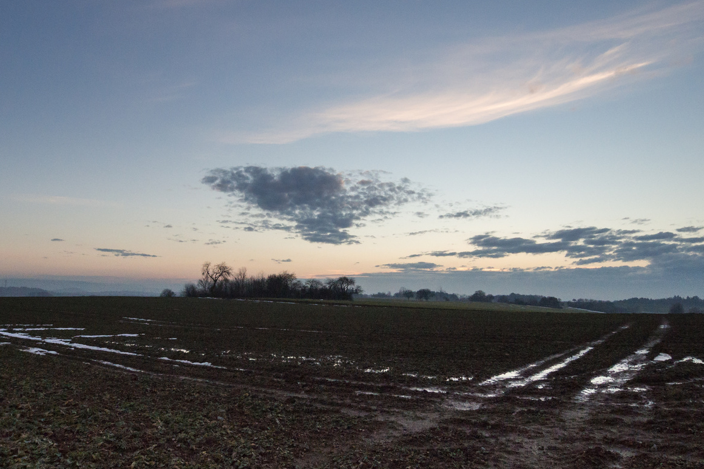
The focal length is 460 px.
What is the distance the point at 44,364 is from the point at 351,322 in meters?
29.6

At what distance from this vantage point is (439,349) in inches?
981

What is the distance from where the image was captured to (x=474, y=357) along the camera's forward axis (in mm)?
22382

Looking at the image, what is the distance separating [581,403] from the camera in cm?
1336

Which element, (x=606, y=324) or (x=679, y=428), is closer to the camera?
(x=679, y=428)

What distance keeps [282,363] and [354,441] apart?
10.3 metres

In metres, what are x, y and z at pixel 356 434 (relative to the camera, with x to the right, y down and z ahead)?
(0.09, 4.45, 10.64)

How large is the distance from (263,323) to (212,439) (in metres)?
32.6

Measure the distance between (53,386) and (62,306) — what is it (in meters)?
55.8

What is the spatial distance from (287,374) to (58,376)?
7865mm

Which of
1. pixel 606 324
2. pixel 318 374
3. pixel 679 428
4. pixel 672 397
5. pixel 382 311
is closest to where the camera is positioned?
pixel 679 428

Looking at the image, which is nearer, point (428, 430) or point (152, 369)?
point (428, 430)

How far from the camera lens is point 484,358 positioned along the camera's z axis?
21.9 m

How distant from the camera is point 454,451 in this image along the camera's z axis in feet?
31.5

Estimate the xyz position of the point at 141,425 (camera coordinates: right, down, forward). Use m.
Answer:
(-4.72, 4.28, 10.60)

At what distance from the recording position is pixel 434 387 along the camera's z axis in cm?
1551

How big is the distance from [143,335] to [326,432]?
23.2 m

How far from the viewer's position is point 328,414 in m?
12.3

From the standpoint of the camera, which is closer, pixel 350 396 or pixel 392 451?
pixel 392 451

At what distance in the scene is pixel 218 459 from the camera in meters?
8.79

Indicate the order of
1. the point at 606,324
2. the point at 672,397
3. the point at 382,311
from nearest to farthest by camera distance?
the point at 672,397 < the point at 606,324 < the point at 382,311

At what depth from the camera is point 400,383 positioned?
52.9 feet

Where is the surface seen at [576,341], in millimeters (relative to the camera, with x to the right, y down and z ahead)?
(13801, 6586, 29392)
